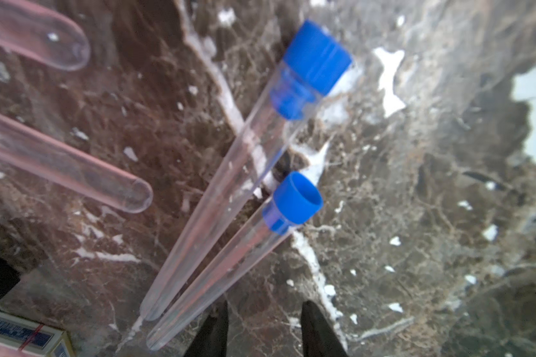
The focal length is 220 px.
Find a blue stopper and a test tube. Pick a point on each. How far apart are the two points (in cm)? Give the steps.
Blue stopper: pixel (296, 202), depth: about 7.5 cm
Test tube: pixel (14, 144), depth: about 8.7 cm
Offset across the image: about 11.3 cm
Depth offset = 8.7 - 7.5 = 1.2 cm
Straight-line distance = sqrt(offset across the image^2 + depth offset^2) = sqrt(11.3^2 + 1.2^2) = 11.4 cm
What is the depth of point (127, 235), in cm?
11.2
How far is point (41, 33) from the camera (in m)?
0.069
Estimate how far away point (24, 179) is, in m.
0.102
